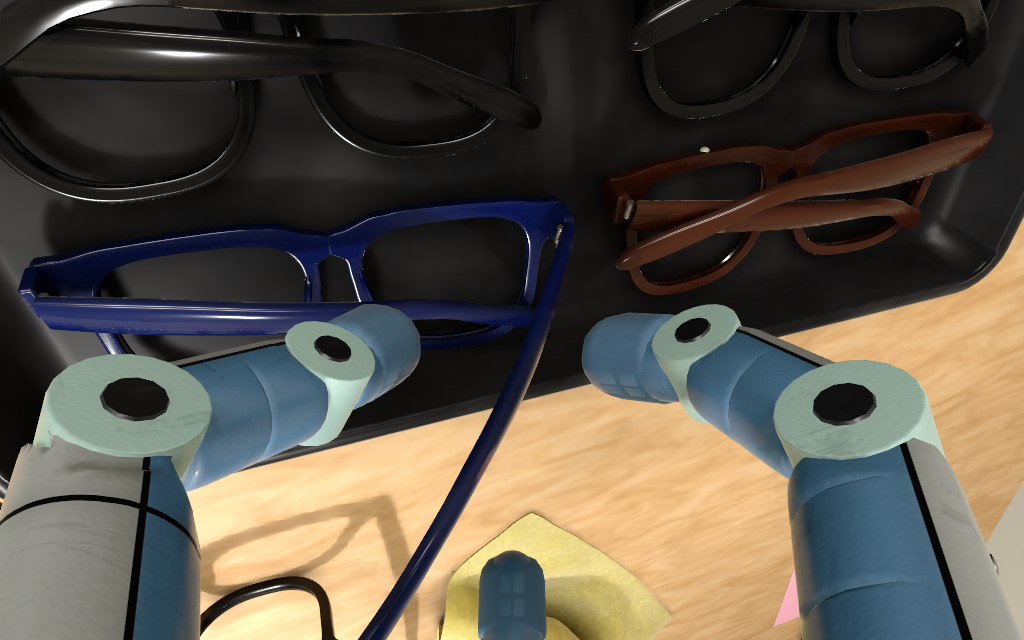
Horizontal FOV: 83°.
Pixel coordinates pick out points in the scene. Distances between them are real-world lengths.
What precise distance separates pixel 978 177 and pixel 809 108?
0.086 m

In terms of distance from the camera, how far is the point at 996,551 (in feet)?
2.145

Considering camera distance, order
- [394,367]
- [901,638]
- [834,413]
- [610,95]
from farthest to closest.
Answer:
[610,95]
[394,367]
[834,413]
[901,638]

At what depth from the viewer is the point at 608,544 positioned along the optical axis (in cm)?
30.7

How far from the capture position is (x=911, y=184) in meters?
0.218

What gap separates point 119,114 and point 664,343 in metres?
0.135

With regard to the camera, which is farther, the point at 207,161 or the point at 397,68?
the point at 207,161

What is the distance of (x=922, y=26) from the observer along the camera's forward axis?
0.618ft

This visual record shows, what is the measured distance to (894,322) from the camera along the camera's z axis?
27.6 cm

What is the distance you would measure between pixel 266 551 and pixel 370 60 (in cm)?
19.9

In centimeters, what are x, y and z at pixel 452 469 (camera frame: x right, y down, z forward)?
(-2.5, 6.2, 24.0)

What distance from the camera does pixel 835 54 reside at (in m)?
0.179

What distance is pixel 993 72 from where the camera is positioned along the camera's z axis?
0.669 ft

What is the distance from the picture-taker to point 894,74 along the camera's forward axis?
191 millimetres

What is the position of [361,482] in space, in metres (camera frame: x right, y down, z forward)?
(-0.060, 0.065, 0.229)

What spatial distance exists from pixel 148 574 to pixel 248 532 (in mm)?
192

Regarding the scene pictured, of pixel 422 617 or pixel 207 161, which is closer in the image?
pixel 207 161

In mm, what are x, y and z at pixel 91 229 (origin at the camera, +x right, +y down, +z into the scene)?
(-108, -23, 148)

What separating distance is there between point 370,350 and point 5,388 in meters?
0.117

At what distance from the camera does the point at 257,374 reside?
0.086 meters

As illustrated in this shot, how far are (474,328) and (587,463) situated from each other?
0.103m

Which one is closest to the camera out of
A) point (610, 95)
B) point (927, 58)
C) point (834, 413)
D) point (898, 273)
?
point (834, 413)

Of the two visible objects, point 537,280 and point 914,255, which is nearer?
point 537,280
